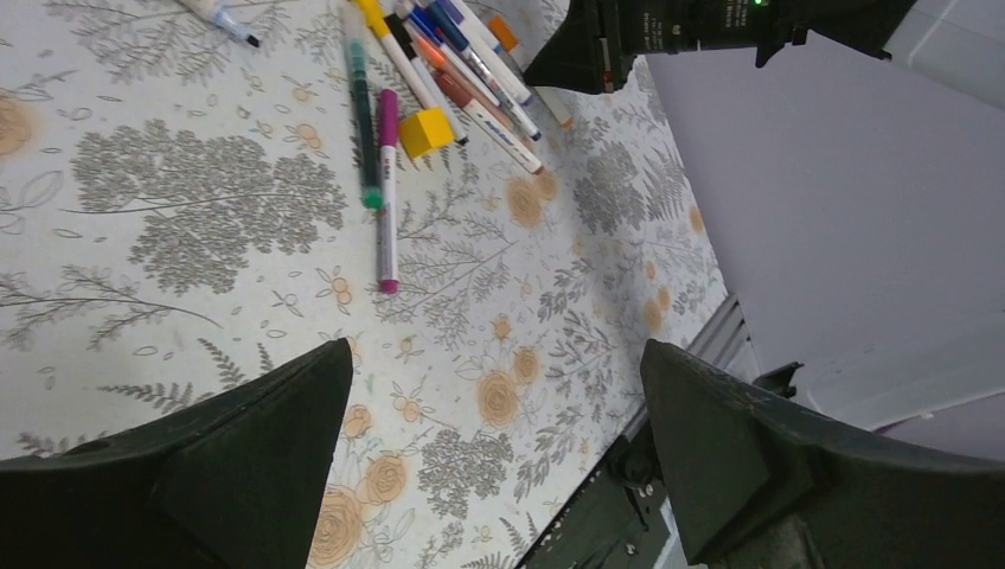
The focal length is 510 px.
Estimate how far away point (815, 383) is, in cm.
40.9
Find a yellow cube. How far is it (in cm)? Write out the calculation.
Location: (423, 130)
Edge pixels: (401, 141), (447, 122)
Span in pixels = √((447 − 401)² + (141 − 122)²) = 50 px
True span ≈ 3.5 cm
Distance from the camera = focal length × true span ÷ span in pixels = 510 × 3.5 ÷ 50 = 35.7 cm
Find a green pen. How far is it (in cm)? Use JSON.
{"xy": [353, 24], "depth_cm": 35.1}
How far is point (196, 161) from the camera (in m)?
0.26
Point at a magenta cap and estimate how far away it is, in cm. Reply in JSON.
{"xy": [389, 97], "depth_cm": 34.8}
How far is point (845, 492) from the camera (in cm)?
6.2
